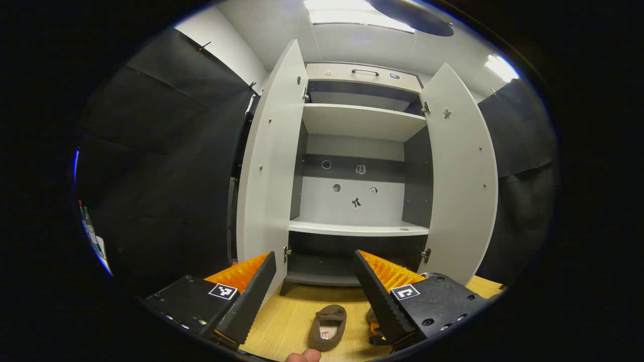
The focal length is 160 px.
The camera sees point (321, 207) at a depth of 30.0 in.
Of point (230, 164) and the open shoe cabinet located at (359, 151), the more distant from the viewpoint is point (230, 164).
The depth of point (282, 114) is 12.8 in.
